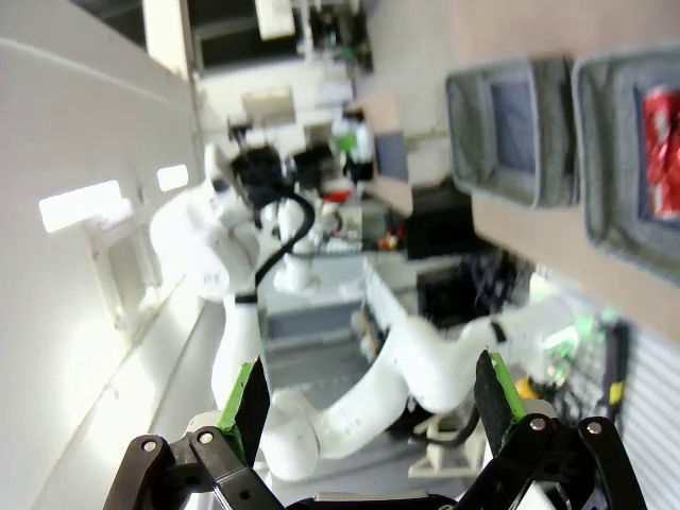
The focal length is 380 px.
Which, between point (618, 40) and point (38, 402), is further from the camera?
point (38, 402)

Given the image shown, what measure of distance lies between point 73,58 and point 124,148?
100.6cm

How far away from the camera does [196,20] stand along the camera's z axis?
16.772ft

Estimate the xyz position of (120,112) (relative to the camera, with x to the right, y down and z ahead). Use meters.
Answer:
(-1.871, -1.347, 2.857)

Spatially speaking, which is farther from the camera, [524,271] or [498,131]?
[524,271]

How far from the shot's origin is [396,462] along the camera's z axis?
3253 mm

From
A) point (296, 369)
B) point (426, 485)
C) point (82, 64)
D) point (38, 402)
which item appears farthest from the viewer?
point (296, 369)

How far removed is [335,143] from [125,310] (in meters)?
2.464

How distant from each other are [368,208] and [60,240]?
5.806 feet

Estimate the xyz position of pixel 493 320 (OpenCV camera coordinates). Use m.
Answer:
(0.328, 0.111, 0.759)

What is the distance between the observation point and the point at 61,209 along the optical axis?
6.030ft

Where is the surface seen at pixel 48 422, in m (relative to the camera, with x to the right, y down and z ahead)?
(-1.328, 0.721, 1.348)

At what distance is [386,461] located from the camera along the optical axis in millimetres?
3288

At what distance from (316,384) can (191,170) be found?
3.273 m

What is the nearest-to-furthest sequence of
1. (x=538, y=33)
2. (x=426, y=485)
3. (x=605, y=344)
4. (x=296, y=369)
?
(x=538, y=33), (x=605, y=344), (x=426, y=485), (x=296, y=369)

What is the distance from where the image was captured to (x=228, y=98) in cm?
548.6

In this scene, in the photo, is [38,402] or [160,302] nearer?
[38,402]

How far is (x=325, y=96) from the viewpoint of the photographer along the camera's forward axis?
5484 millimetres

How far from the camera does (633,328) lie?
55.4 centimetres

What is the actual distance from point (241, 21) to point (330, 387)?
5495 millimetres

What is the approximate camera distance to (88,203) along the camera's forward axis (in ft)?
7.107

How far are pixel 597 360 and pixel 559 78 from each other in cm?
55.1

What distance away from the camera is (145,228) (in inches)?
121.84
